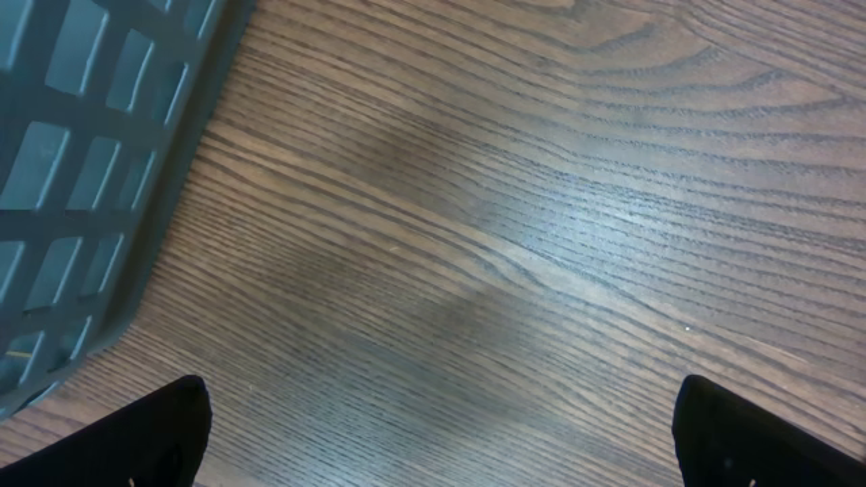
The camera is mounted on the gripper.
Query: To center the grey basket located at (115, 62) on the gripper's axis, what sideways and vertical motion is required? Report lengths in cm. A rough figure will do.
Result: left: 10 centimetres, up: 6 centimetres
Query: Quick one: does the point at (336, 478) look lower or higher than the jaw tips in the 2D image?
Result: lower
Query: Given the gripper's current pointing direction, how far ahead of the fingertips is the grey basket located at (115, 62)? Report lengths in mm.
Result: 76 millimetres
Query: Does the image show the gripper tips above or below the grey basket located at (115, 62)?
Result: below
